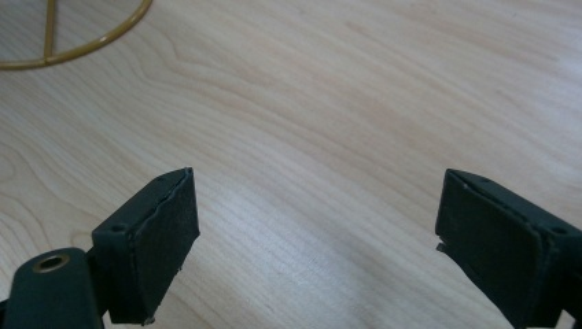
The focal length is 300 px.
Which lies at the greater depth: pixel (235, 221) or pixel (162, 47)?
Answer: pixel (162, 47)
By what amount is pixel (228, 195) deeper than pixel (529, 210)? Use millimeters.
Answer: 89 mm
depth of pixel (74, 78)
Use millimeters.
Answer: 195 mm
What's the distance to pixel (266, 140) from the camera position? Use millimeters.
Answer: 173 mm
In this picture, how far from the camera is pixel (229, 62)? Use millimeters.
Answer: 205 mm
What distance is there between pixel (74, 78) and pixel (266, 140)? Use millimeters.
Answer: 137 mm
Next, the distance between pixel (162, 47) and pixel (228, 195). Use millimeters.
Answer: 128 mm
